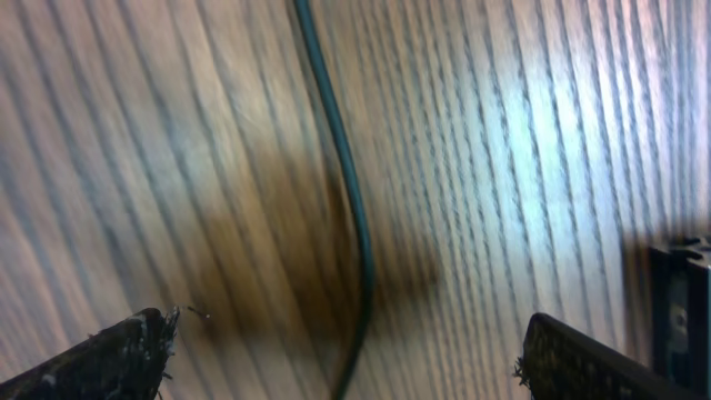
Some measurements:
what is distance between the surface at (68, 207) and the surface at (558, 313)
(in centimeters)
16.5 cm

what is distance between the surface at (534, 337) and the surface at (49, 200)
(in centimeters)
14.3 cm

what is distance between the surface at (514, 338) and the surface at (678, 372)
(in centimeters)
5.6 cm

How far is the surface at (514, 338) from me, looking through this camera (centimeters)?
12.8 cm

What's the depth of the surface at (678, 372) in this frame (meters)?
0.124 m

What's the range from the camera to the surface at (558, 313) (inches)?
5.0 in

